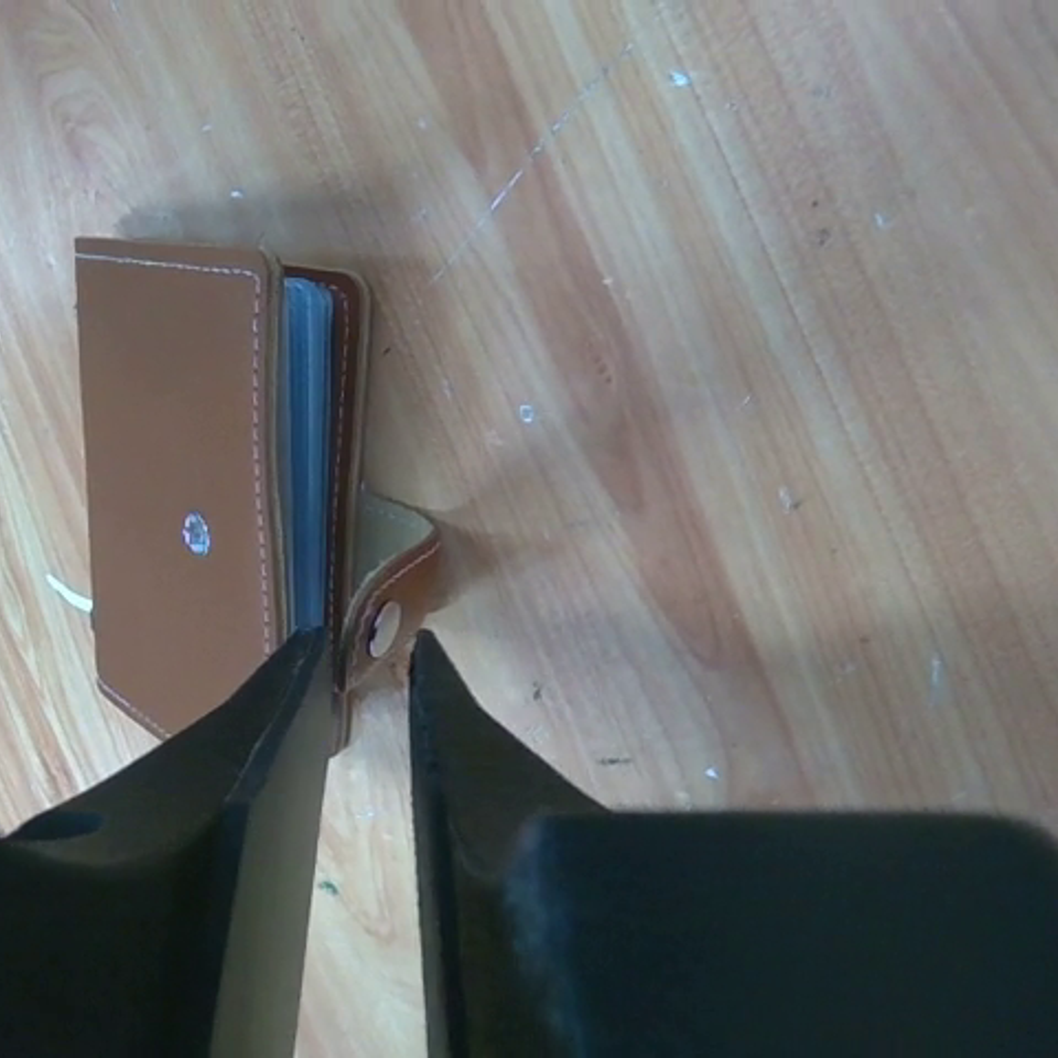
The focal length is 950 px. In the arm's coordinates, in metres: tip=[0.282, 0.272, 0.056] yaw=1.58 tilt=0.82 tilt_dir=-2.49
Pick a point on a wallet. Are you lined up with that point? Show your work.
Wallet: pixel (250, 549)
Where the gripper would land if lowered vertically: (476, 587)
Gap right in the picture: about -0.028 m
Gap up in the picture: about 0.010 m
Picture right, in the arm's axes = (cos(yaw), sin(yaw)) = (cos(1.58), sin(1.58)) = (-0.009, 1.000)
Picture up, in the arm's axes = (-sin(yaw), cos(yaw)) = (-1.000, -0.009)
Move = gap right * picture right + gap up * picture up = -0.028 * (-0.009, 1.000) + 0.010 * (-1.000, -0.009) = (-0.010, -0.028) m
Goal = tip + move = (0.282, 0.272) + (-0.010, -0.028) = (0.272, 0.244) m
Length of the move = sqrt((-0.010)^2 + (-0.028)^2) = 0.030 m
Lined up (within 0.02 m)? 0.030 >= 0.02, so no
